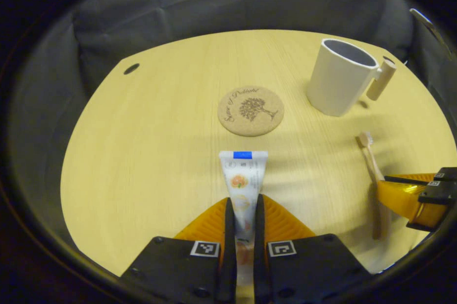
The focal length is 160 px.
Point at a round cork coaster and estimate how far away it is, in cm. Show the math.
Position in the image: (250, 105)
Edges: (218, 110), (283, 110)
Apparent span = 283 - 218 = 65 px
True span ≈ 9.6 cm
Distance = focal length * true span / apparent span = 160 * 9.6 / 65 = 23.6 cm
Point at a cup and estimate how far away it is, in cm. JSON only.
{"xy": [345, 70], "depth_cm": 14.4}
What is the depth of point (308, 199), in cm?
15.7
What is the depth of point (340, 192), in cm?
15.7
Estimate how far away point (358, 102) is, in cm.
23.1
